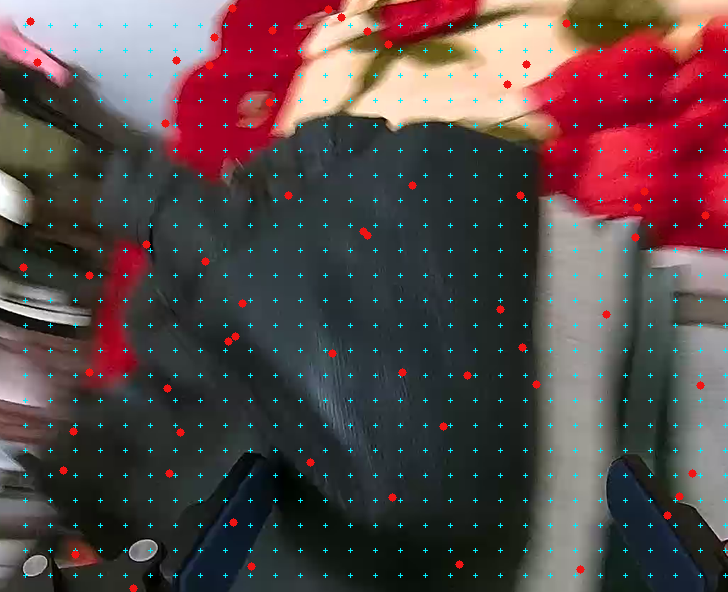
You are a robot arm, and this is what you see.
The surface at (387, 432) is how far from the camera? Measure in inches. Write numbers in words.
four inches
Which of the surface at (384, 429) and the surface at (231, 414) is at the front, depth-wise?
the surface at (384, 429)
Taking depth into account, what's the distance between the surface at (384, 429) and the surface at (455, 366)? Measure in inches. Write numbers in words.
one inch
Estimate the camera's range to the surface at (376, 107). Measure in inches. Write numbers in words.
fourteen inches
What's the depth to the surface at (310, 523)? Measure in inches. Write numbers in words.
four inches
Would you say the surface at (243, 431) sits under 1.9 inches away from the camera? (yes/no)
no
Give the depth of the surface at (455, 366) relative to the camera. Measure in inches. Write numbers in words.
four inches
